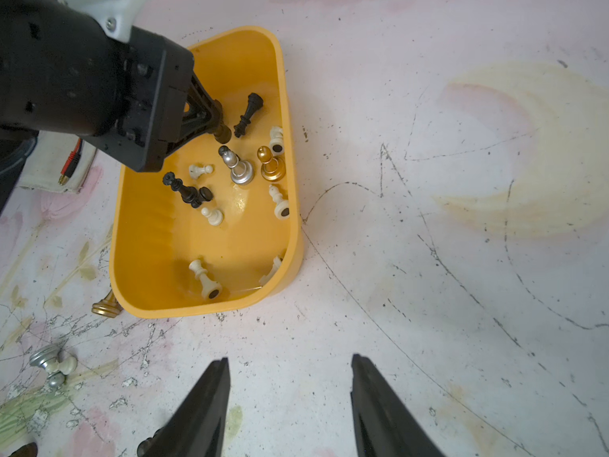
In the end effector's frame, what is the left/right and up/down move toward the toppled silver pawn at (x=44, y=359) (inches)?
Left: 9.8 inches; down: 6.0 inches.
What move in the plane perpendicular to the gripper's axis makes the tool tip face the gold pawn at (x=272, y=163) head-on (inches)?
Left: 0.6 inches; up: 0.7 inches.
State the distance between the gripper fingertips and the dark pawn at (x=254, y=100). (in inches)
About 10.3 inches.
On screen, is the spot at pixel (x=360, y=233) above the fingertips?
Yes.
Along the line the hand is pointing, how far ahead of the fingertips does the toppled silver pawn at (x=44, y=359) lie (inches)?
About 4.8 inches.
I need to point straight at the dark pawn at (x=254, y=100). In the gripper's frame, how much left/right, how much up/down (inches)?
Left: 1.4 inches; up: 2.6 inches.
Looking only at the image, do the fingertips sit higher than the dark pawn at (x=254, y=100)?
No.
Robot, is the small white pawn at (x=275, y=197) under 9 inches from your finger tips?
Yes.
